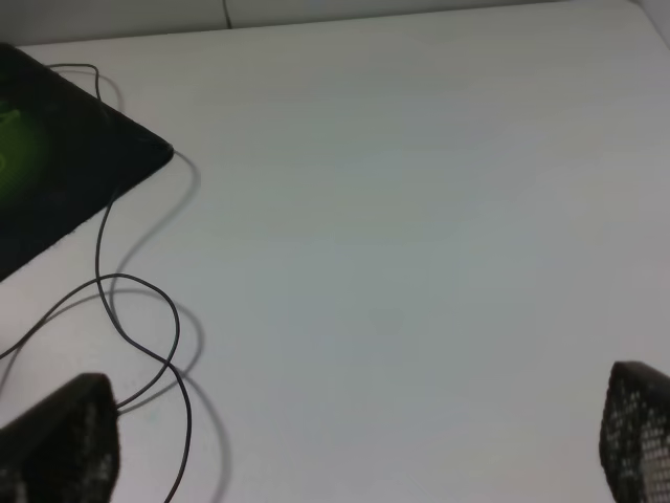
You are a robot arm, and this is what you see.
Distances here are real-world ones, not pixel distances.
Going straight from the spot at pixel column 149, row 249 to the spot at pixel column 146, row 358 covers 3.8 inches.
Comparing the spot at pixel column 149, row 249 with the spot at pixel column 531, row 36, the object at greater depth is the spot at pixel column 531, row 36.
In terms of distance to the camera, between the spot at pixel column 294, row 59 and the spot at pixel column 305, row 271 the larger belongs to the spot at pixel column 294, row 59.
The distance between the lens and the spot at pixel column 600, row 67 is 24.0 inches.
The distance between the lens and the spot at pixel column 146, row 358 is 16.6 inches.
